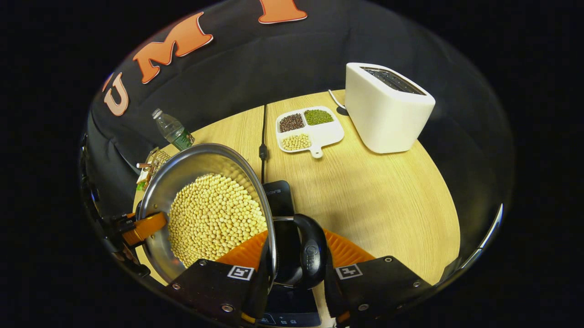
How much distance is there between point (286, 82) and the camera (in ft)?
1.44

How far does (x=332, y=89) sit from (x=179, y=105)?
2.053 ft

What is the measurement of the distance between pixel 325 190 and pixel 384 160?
0.480ft

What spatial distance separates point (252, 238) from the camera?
11.3 centimetres

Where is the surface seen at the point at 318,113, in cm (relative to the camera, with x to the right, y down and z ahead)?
(6.7, -16.3, 36.3)

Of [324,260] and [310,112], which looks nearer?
[324,260]

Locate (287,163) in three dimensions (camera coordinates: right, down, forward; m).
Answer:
(-0.012, -0.009, 0.305)

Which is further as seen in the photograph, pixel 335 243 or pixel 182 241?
pixel 182 241

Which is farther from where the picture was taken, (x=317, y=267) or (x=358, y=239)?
(x=358, y=239)

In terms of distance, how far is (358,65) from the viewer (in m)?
0.22

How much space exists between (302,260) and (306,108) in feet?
1.32

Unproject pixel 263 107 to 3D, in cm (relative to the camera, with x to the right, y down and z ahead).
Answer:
(-10.1, -23.3, 45.3)

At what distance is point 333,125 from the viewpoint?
1.071ft

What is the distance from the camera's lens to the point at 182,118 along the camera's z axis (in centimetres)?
44.9

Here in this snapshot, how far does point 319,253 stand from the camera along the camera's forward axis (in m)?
0.09

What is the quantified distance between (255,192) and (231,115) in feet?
1.42

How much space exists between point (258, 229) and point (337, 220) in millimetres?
137

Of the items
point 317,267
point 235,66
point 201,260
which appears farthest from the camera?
point 235,66

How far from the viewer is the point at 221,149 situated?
0.15 m

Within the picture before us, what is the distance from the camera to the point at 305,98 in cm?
43.6

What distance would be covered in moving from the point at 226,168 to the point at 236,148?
0.20 meters

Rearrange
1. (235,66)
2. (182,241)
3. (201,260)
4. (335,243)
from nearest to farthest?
(201,260), (335,243), (182,241), (235,66)

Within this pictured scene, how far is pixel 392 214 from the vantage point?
0.20 meters
